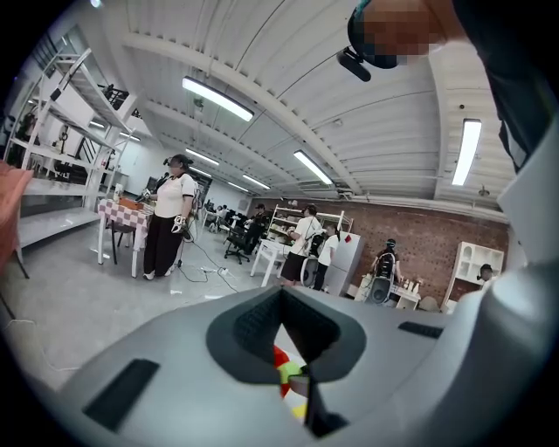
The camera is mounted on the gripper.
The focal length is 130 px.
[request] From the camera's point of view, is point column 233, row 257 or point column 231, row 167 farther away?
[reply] point column 231, row 167
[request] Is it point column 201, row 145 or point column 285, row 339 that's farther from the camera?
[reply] point column 201, row 145
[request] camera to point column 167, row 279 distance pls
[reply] about 4.1 ft
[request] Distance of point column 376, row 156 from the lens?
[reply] about 6.2 ft
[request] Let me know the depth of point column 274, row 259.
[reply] about 6.6 ft
